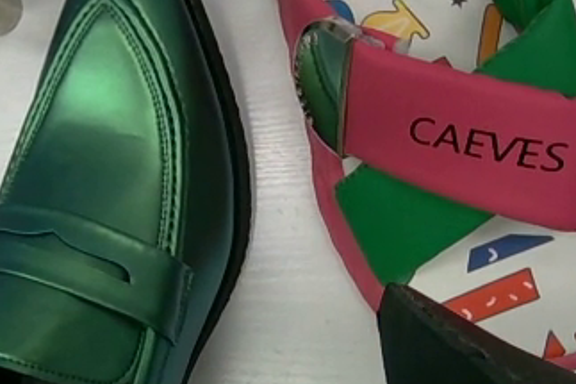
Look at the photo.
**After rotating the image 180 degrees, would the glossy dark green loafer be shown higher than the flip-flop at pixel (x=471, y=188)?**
yes

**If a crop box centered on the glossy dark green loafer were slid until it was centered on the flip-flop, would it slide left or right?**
right

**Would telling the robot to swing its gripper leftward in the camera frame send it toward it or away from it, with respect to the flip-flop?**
away from it

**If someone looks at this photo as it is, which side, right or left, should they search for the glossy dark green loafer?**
left

